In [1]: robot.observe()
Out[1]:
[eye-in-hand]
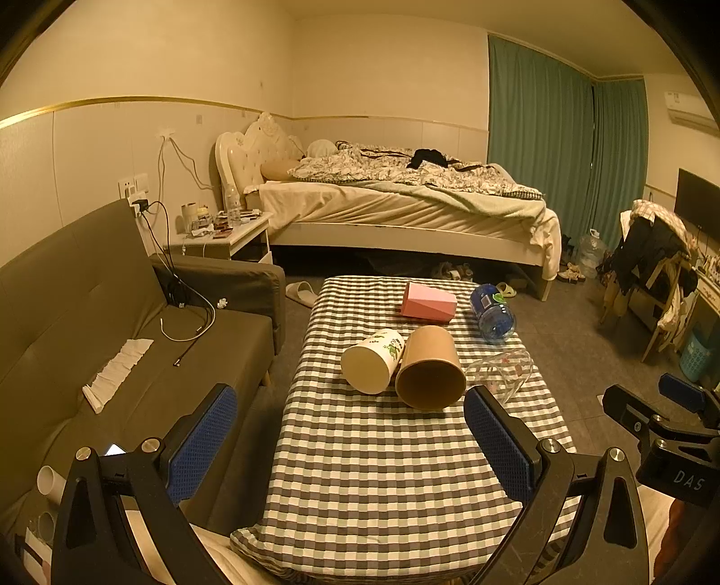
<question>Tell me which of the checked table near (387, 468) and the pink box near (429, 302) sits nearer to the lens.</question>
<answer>That's the checked table.</answer>
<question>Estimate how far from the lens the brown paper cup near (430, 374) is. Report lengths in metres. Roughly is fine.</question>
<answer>About 0.37m from the camera.</answer>
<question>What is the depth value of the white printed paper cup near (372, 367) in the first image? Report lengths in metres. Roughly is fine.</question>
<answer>0.34m, roughly.</answer>
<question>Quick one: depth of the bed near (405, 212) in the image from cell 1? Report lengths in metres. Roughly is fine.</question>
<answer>1.43m.</answer>
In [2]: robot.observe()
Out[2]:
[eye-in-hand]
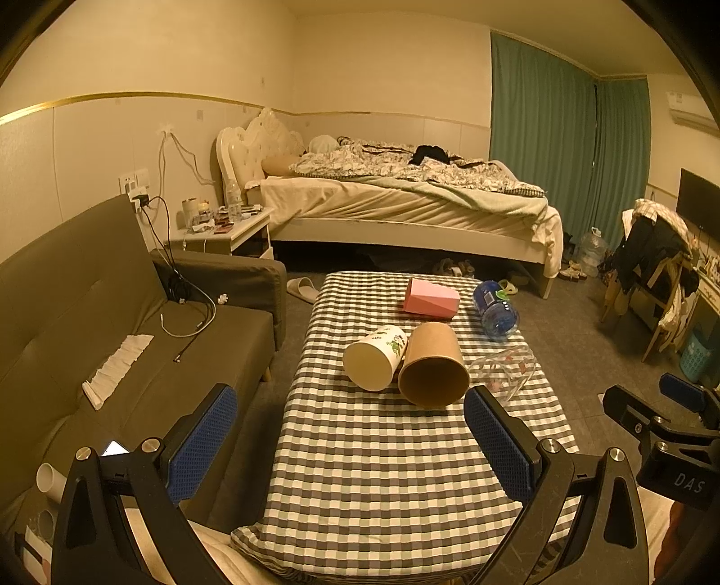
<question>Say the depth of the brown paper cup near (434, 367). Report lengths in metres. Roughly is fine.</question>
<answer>0.37m or so.</answer>
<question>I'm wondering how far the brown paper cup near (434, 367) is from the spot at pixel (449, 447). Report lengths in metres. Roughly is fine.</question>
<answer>Straight line: 0.12m.</answer>
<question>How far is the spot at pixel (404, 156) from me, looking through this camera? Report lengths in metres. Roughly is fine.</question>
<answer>It's about 1.87m away.</answer>
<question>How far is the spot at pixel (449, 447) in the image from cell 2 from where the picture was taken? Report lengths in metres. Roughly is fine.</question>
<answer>About 0.28m from the camera.</answer>
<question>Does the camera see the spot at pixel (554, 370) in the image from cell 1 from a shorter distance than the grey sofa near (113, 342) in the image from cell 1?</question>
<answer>No.</answer>
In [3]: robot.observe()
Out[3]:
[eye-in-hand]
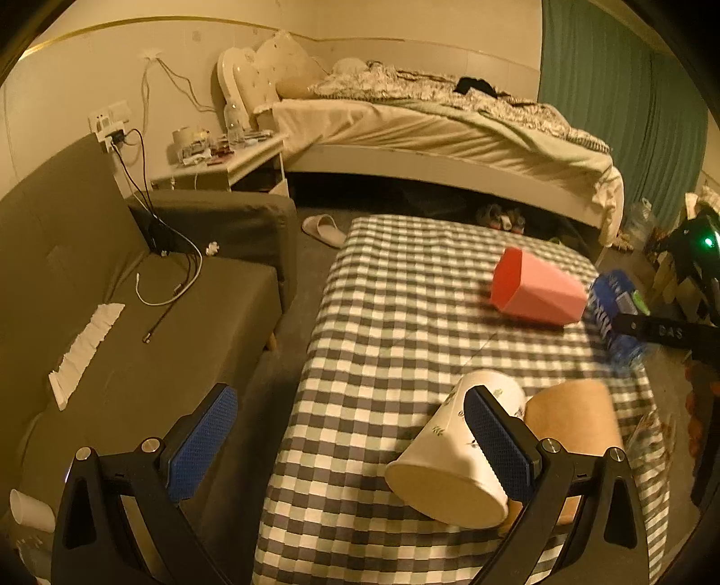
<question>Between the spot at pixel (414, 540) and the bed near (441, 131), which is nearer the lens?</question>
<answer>The spot at pixel (414, 540) is nearer.</answer>
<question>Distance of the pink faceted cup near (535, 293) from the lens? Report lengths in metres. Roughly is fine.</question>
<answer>About 0.21m from the camera.</answer>
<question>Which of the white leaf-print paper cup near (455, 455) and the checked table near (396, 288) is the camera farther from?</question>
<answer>It's the checked table.</answer>
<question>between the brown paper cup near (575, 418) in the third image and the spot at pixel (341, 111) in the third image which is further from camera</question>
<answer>The spot at pixel (341, 111) in the third image is the farther one.</answer>
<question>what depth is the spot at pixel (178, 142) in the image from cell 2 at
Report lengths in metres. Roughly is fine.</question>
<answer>About 0.98m.</answer>
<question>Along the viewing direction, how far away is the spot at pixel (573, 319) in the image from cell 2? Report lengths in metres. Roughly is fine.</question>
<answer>Around 1.37m.</answer>
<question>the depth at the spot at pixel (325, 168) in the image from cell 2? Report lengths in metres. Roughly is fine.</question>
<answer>I'd estimate 1.48m.</answer>
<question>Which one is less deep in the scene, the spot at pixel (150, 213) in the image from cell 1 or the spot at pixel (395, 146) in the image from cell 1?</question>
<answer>Going with the spot at pixel (150, 213) in the image from cell 1.</answer>
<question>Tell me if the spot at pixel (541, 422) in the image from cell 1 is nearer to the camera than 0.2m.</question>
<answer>No.</answer>
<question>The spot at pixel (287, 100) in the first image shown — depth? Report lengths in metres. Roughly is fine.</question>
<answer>Looks like 2.18m.</answer>
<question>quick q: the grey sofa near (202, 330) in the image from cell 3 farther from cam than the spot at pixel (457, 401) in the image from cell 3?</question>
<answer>Yes.</answer>
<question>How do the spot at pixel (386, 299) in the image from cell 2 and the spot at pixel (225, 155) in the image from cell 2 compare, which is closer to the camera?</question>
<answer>The spot at pixel (386, 299) in the image from cell 2, by the look of it.</answer>
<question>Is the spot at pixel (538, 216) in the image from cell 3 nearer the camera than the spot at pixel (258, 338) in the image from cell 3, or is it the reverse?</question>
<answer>The spot at pixel (258, 338) in the image from cell 3, I think.</answer>
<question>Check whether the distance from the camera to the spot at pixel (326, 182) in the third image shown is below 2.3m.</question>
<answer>Yes.</answer>
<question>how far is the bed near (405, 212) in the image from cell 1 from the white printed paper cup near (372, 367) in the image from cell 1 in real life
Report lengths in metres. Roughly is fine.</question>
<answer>Approximately 1.27m.</answer>
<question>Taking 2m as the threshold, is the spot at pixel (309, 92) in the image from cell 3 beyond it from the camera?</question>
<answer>No.</answer>
